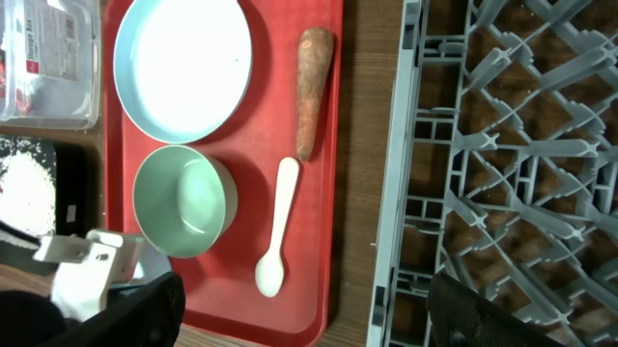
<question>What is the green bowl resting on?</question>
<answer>A red tray</answer>
<question>What's nearer the camera in this picture, point (64, 151) or point (574, 72)? Answer in a sentence.</question>
<answer>Between point (574, 72) and point (64, 151), the nearer to the camera turns out to be point (574, 72).</answer>
<question>Which is closest to the camera between point (337, 189) and the pale green bowl at (184, 204)? Answer in a sentence.</question>
<answer>Between point (337, 189) and the pale green bowl at (184, 204), the one more in the foreground is point (337, 189).</answer>
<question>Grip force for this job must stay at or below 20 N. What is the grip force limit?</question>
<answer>20 N</answer>
<question>Looking at this photo, what's the depth of point (592, 96)? Answer in a sentence.</question>
<answer>From the lens, point (592, 96) is about 25 centimeters away.</answer>
<question>Estimate the distance that separates point (337, 189) and point (64, 151). Answer in a sentence.</question>
<answer>Taking depth into account, point (337, 189) and point (64, 151) are 36 centimeters apart.</answer>
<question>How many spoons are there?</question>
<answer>One spoon</answer>
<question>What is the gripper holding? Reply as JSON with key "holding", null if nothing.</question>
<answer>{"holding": null}</answer>
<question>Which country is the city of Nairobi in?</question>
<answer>Nairobi is in Kenya.</answer>
